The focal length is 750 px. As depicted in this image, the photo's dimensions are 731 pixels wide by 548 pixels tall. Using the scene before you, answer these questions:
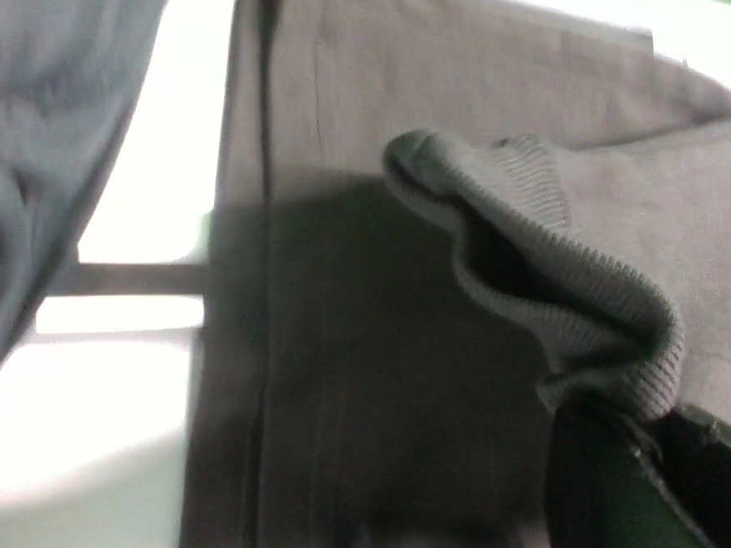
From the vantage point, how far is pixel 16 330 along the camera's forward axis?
5.90 inches

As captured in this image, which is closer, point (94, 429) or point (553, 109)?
point (94, 429)

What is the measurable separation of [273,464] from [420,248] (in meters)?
0.07

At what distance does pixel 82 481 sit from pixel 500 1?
18.5 centimetres

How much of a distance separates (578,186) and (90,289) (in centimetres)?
15.5

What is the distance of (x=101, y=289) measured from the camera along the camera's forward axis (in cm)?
17.0

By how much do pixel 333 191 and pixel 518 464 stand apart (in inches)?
3.94

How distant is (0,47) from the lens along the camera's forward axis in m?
0.12

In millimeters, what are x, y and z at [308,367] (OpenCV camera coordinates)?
(-15, 24, 194)

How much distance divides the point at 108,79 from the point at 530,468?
0.16 m

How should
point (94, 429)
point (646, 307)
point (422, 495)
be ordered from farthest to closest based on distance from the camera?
point (422, 495), point (94, 429), point (646, 307)

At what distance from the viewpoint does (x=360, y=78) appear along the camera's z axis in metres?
0.21

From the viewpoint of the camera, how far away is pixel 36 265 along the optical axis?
15.3cm

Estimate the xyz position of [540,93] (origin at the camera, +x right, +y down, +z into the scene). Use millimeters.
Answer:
(57, -59, 248)

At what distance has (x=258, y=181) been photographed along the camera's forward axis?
0.625ft

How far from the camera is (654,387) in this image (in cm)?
10.5

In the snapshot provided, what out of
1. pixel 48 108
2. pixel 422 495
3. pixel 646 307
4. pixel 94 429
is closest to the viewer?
pixel 646 307

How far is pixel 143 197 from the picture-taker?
174mm

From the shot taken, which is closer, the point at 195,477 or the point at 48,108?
the point at 48,108

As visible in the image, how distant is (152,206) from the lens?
17.5 cm

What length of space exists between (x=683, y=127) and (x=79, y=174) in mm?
222

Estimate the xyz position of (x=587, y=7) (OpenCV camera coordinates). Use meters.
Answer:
(0.077, -0.092, 0.262)

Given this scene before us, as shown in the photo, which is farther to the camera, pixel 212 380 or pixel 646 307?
pixel 212 380
